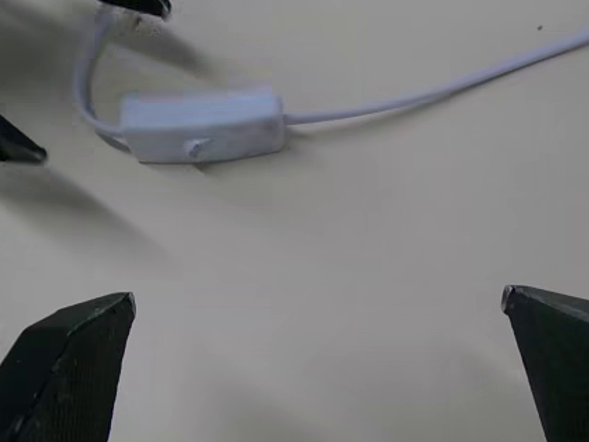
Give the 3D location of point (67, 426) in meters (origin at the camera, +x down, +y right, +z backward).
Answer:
(0.026, -0.029, -0.067)

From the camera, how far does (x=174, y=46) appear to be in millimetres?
239

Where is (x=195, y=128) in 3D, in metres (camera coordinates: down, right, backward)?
(-0.032, -0.034, -0.189)

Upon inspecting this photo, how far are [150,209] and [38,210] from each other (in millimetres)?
43

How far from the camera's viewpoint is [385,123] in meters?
0.21

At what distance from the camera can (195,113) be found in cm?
18.9

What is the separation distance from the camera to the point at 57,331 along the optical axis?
0.07 meters

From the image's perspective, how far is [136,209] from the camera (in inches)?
7.94

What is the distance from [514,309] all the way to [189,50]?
0.18 meters

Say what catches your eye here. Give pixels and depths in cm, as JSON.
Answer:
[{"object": "switch", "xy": [200, 127], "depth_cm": 18.9}]

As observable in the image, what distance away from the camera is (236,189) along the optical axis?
0.675 feet

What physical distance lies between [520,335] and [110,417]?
72mm

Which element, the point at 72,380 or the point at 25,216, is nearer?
the point at 72,380

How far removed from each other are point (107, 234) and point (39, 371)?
0.14m

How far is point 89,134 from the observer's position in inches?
8.57

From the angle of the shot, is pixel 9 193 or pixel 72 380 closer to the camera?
pixel 72 380

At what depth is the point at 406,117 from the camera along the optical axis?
0.697 ft

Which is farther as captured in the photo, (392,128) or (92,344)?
(392,128)
